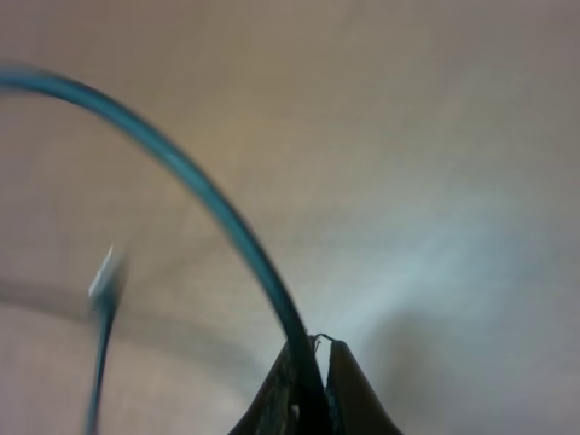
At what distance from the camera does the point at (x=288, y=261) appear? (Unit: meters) Approximately 0.237 meters.
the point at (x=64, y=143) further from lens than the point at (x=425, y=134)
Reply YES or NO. YES.
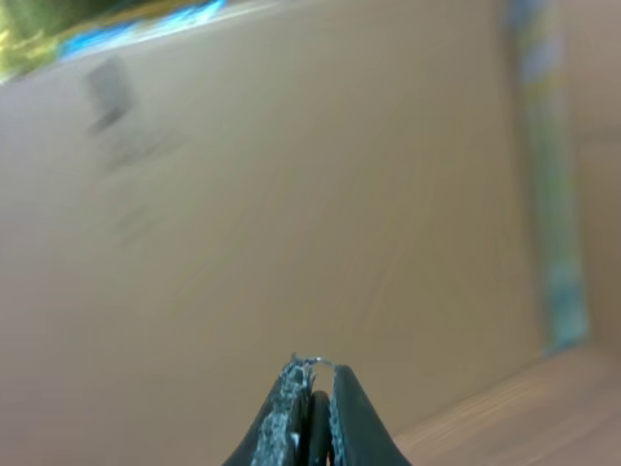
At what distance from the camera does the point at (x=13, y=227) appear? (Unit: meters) Approximately 0.560 meters.
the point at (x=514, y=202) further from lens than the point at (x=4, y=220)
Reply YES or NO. YES.
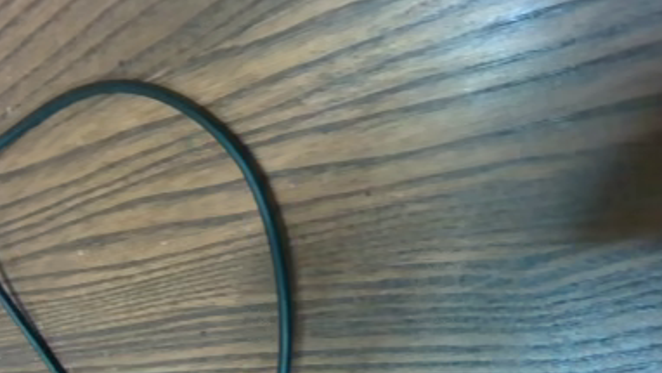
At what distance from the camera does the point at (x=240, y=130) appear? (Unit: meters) Approximately 0.156 meters.
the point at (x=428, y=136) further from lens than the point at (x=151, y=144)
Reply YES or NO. NO.
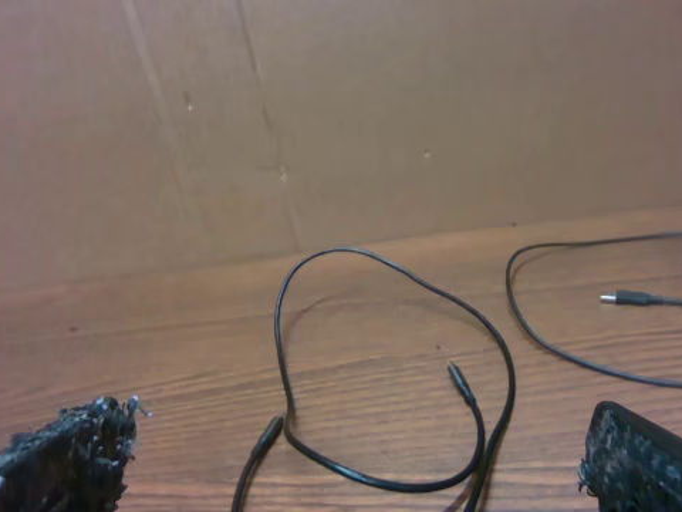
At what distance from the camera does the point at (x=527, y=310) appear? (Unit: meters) Approximately 0.428 meters.
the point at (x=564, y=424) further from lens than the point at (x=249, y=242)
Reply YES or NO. NO.
